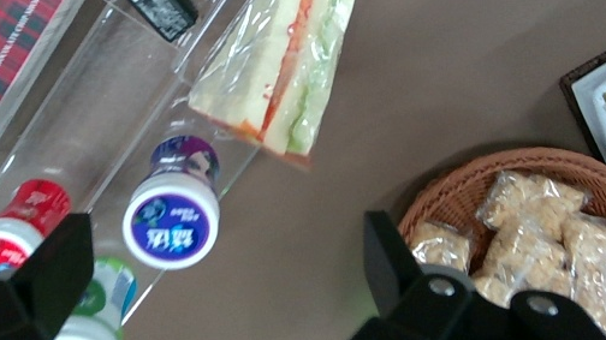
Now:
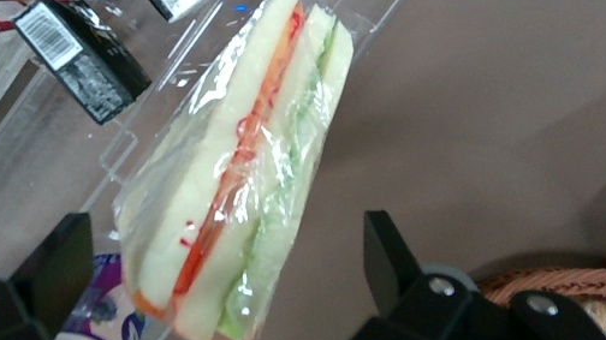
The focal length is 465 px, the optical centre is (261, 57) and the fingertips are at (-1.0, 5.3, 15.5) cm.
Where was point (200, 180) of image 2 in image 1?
[271, 61]
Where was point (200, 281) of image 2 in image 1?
[275, 120]
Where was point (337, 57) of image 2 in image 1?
out of view
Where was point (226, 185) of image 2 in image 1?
[286, 65]
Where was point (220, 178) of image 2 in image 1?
[281, 60]
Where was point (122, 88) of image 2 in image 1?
[185, 14]
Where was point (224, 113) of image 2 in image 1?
[278, 21]
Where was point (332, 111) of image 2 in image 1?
[346, 21]
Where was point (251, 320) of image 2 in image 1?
[308, 141]
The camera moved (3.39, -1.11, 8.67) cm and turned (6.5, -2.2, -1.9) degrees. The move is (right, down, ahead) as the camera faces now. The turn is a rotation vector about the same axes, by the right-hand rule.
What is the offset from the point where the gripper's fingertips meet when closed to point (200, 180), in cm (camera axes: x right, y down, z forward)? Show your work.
In image 1: (271, 61)
Lens distortion: small
Corrected for the turn = (271, 61) rotated by (-6.5, 2.2, 1.9) degrees = (288, 115)
Parallax in x = 288 - 200 = 88 px
Pixels from centre = 288 - 261 = 27 px
Depth = (focal length * move right - pixels from centre * move ahead) / parallax = (465 * 3.39 - 27 * 8.67) / 88 = (1576.35 - 234.09) / 88 = 1342.26 / 88 = 15.3 cm
Right of the camera = (x - centre x) * depth / focal length = (200 - 261) * 15.3 / 465 = -2.0 cm
Down from the camera = (y - centre y) * depth / focal length = (180 - 57) * 15.3 / 465 = 4.0 cm
Offset = (right, down, depth) - fingertips = (-2.0, 4.0, 15.3) - (-1.0, 5.3, 15.5) = (-1.0, -1.3, -0.2) cm
Would closing now pinch that exact spot? maybe
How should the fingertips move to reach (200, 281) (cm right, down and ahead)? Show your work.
In image 1: (275, 120)
Lens distortion: small
Corrected for the turn = (275, 120) rotated by (-6.5, 2.2, 1.9) degrees = (290, 176)
Parallax in y = 176 - 281 = -105 px
Pixels from centre = 176 - 57 = 119 px
Depth = (focal length * move down - pixels from centre * move ahead) / parallax = (465 * (-1.11) - 119 * 8.67) / (-105) = (-516.15 - 1031.73) / (-105) = -1547.88 / (-105) = 14.7 cm
Right of the camera = (x - centre x) * depth / focal length = (200 - 261) * 14.7 / 465 = -1.9 cm
Down from the camera = (y - centre y) * depth / focal length = (281 - 57) * 14.7 / 465 = 7.1 cm
Offset = (right, down, depth) - fingertips = (-1.9, 7.1, 14.7) - (-1.0, 5.3, 15.5) = (-0.9, 1.8, -0.8) cm
Would closing now pinch that exact spot? maybe
